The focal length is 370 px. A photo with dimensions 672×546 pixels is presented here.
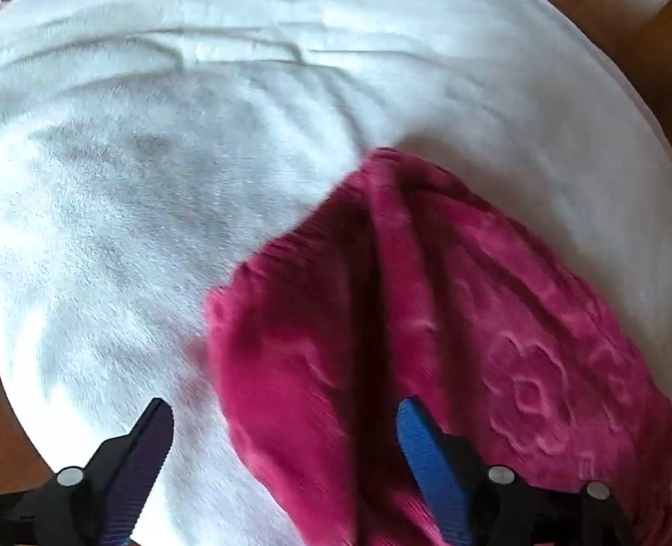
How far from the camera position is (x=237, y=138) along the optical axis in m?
0.24

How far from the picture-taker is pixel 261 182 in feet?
0.75

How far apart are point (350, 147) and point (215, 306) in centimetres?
15.7

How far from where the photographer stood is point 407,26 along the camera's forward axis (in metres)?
0.31

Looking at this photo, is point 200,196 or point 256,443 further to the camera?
point 200,196

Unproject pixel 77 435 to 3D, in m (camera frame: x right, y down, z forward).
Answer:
(-0.154, 0.097, 0.166)

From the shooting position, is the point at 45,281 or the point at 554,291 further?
the point at 554,291

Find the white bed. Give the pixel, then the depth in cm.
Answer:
(170, 148), 21.7 cm

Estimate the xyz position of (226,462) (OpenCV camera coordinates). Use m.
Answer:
(-0.060, 0.107, 0.182)

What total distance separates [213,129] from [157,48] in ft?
0.35

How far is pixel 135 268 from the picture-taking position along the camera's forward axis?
191mm

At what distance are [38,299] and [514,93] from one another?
0.45 meters

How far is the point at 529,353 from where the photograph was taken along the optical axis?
0.22 meters

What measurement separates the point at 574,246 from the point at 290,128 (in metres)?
0.26

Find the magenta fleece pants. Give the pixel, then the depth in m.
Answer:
(440,341), 0.180 m

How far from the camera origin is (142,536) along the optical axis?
16.6cm

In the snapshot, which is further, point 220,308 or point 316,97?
point 316,97

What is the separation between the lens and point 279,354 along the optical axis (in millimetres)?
146

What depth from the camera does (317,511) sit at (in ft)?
0.43
